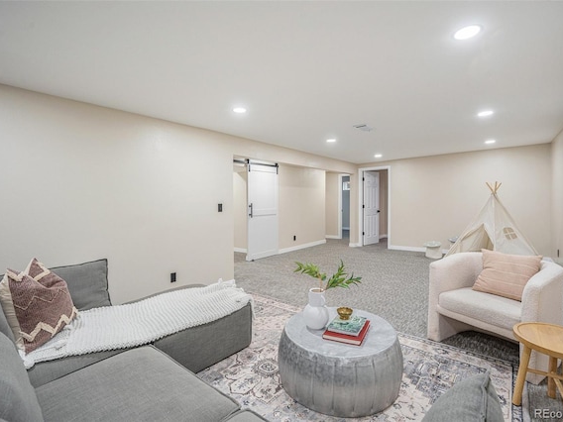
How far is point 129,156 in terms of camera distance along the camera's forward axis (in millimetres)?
3336

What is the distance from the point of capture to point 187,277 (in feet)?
12.9

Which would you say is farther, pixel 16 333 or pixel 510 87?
pixel 510 87

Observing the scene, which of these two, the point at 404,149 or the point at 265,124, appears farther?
the point at 404,149

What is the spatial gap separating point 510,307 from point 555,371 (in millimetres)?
469

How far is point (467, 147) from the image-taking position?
224 inches

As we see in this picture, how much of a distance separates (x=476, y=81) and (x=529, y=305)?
1.87m

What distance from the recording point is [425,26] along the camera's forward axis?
1747 mm

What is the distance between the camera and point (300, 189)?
25.0 feet

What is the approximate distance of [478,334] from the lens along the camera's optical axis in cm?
268

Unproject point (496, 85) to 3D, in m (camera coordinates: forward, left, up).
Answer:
(2.66, -1.96, 1.14)

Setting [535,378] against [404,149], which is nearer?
[535,378]

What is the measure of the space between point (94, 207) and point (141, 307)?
1.41 meters

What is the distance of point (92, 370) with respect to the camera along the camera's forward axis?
1.45m

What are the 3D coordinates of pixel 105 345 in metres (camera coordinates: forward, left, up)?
(1.72, 1.04, -0.79)

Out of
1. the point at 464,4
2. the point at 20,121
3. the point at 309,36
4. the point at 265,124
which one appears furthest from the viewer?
the point at 265,124

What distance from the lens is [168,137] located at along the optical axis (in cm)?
371

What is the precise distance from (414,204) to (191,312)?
20.9 ft

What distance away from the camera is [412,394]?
185cm

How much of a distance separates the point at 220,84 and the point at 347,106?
1.41 meters

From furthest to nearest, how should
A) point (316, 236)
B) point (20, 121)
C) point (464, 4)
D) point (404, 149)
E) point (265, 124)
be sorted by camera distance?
point (316, 236)
point (404, 149)
point (265, 124)
point (20, 121)
point (464, 4)

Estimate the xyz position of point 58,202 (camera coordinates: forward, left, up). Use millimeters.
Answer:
(2824, 2159, 81)

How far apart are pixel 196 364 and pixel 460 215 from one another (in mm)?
6420
